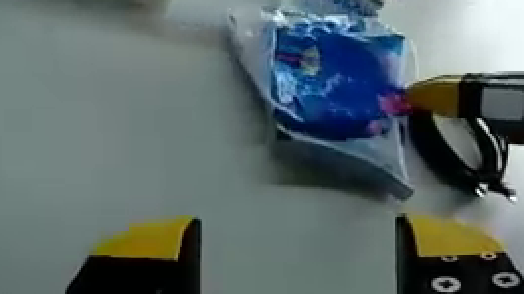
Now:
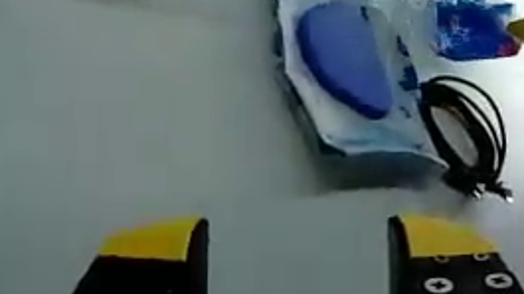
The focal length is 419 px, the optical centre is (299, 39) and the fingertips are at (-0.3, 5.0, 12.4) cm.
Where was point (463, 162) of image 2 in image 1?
[466, 165]
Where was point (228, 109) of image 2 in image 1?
[239, 128]
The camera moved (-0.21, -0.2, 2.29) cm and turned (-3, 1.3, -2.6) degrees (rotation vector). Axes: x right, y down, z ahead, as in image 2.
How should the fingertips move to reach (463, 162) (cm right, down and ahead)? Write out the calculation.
In image 1: (466, 165)
Lens distortion: significant, but it mostly cancels in the depth
Corrected for the turn = (466, 165) rotated by (3, -1.3, 2.6) degrees = (448, 147)
Disparity in x = 448 - 463 = -15 px
Pixels from centre = 448 - 299 = 149 px
Depth = (focal length × move right - pixels from centre × move ahead) / disparity = (419 × (-0.21) - 149 × 2.29) / (-15) = (-87.99 - 341.21) / (-15) = -429.2 / (-15) = 28.6 cm
Right of the camera ≈ 12.3 cm
Down from the camera ≈ 9.3 cm
Offset = (right, down, depth) - fingertips = (12.3, 9.3, 28.6) - (-0.3, 5.0, 12.4) = (12.6, 4.3, 16.2) cm
Between the fingers? no
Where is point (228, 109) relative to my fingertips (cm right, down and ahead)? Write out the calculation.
In image 1: (239, 128)
Lens distortion: small
Corrected for the turn = (239, 128) rotated by (3, -1.3, 2.6) degrees = (226, 103)
Disparity in y = 103 - 109 = -6 px, too small to triangulate
Depth ≈ 23.2 cm
Right of the camera = (x - centre x) × depth / focal length = (228 - 299) × 23.2 / 419 = -3.9 cm
Down from the camera = (y - centre y) × depth / focal length = (109 - 39) × 23.2 / 419 = 3.9 cm
Offset = (right, down, depth) - fingertips = (-3.9, 3.9, 23.2) - (-0.3, 5.0, 12.4) = (-3.6, -1.1, 10.8) cm
Between the fingers? no
